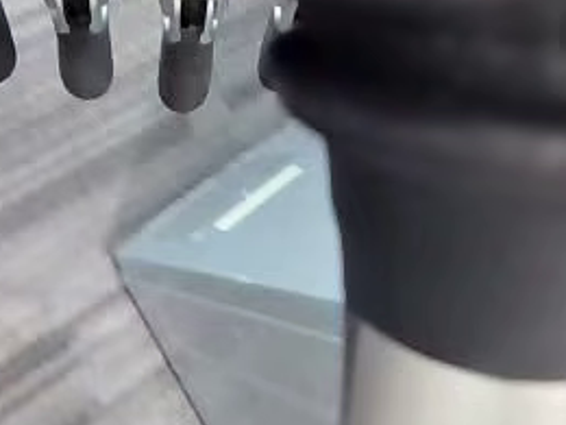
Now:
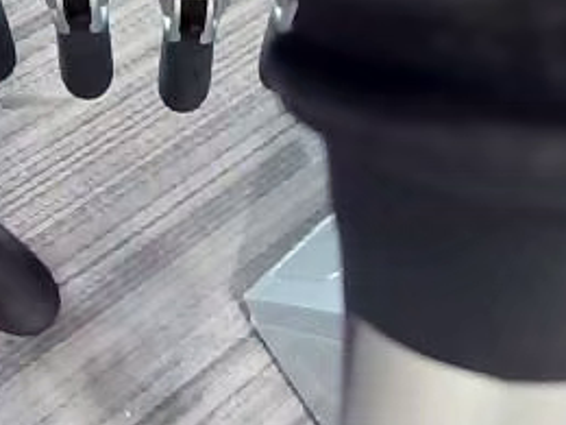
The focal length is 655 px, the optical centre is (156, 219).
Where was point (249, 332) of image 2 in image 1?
[119, 287]
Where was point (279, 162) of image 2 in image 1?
[165, 130]
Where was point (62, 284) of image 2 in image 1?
out of view
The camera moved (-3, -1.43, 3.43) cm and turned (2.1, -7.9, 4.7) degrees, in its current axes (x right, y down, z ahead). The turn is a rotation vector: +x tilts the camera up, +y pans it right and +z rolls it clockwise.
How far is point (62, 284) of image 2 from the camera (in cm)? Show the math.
Same point in image 1: out of view, so can't triangulate
Depth by eye ~ 56.1 cm
